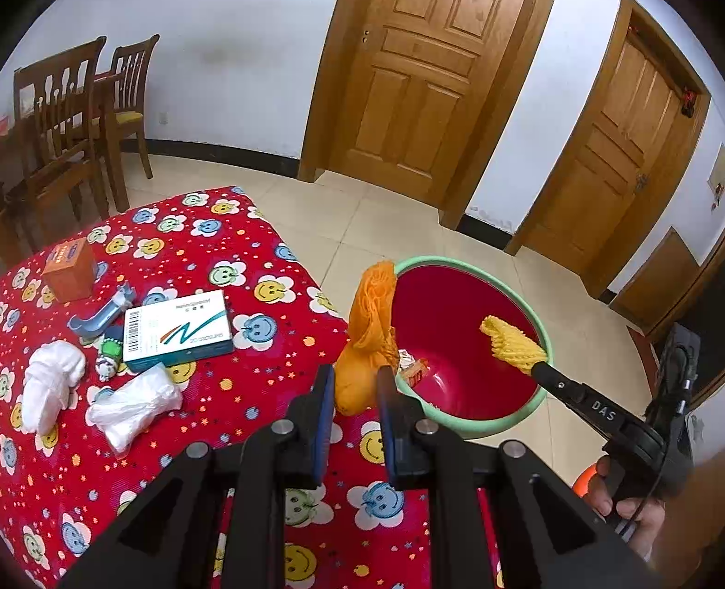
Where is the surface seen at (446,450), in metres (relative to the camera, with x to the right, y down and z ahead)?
(0.023, 0.041, 0.065)

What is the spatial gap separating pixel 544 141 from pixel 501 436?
1390 mm

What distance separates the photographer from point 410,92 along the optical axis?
128.5cm

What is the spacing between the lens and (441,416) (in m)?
0.240

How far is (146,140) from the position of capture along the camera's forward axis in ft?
4.703

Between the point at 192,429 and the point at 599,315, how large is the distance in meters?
2.256

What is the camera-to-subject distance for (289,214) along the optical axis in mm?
1311

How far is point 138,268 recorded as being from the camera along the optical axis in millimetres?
224

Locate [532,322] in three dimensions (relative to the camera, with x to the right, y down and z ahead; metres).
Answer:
(0.236, 0.038, 0.345)

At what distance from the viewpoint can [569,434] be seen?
827 mm

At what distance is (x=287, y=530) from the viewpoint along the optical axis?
12.3 centimetres

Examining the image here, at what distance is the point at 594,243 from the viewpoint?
1.567 metres

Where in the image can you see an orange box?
(68, 268)

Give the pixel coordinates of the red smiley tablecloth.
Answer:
[186, 438]

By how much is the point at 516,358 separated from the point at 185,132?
2.106 meters

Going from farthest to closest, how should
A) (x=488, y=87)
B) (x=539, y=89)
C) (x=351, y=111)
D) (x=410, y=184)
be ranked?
(x=410, y=184) → (x=351, y=111) → (x=488, y=87) → (x=539, y=89)

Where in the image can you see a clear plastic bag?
[132, 408]

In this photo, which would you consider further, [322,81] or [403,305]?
[322,81]

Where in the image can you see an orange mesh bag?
[369, 331]

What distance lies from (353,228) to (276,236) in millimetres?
1075

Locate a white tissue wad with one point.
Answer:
(49, 385)

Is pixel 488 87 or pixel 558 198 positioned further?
pixel 558 198
